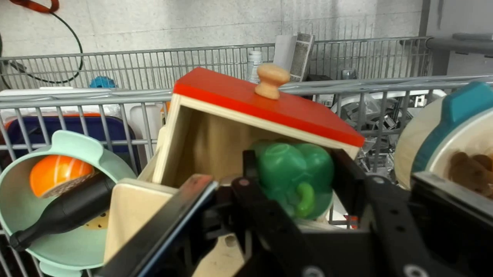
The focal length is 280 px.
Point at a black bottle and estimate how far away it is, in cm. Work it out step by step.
Location: (72, 209)
Endpoints: (54, 200), (72, 230)
Size in pixels = sqrt((72 - 54)^2 + (230 - 200)^2) = 35 px
Actual size ≈ 3.0 cm
Distance = focal length * actual size / size in pixels = 280 * 3.0 / 35 = 24.0 cm
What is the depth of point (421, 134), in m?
0.226
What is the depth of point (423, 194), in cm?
11.6
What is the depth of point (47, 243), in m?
0.257
